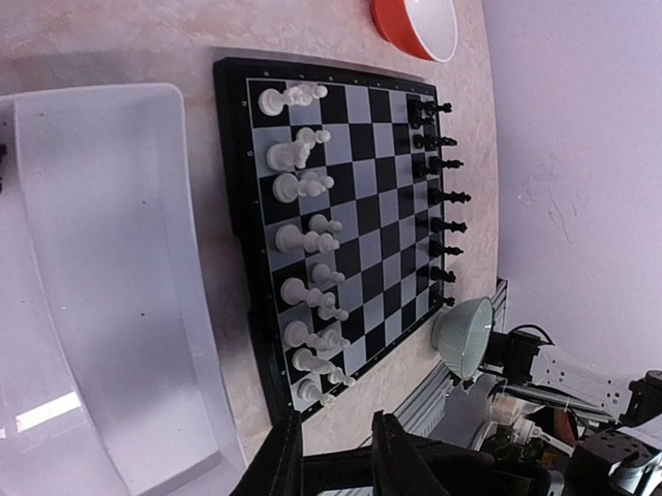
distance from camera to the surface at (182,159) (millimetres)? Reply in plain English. The surface at (182,159) lies at roughly 165mm from the camera.
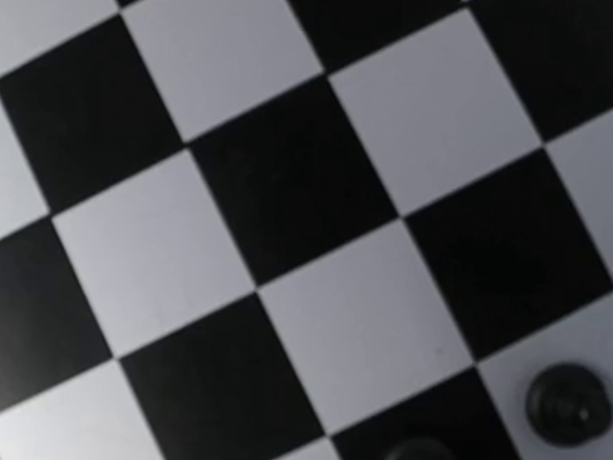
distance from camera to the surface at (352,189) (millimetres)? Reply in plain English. The surface at (352,189) lies at roughly 184mm from the camera.
